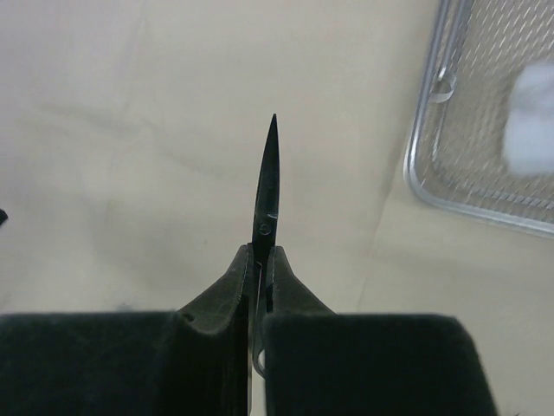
What's the range from the camera to the surface at (363, 300)?
[A] 29.2cm
[B] 50.5cm
A
The surface at (375, 179) — depth?
[A] 28.1cm
[B] 16.0cm
A
What depth does the camera see the surface at (153, 299) at?
[A] 97.1cm
[B] 37.5cm
[C] 60.4cm
B
Tell me the distance from the camera to the surface at (379, 297).
[A] 44.8cm
[B] 69.7cm
[C] 28.7cm
C
Camera distance of the surface at (451, 204)?
[A] 41.9cm
[B] 16.4cm
[C] 10.3cm
[D] 26.2cm
D
How far is the surface at (313, 37) from me, looking through this camera?
[A] 14.5cm
[B] 29.0cm
[C] 58.0cm
B
what depth is the surface at (290, 95) at
[A] 30.1cm
[B] 20.1cm
[C] 13.3cm
A
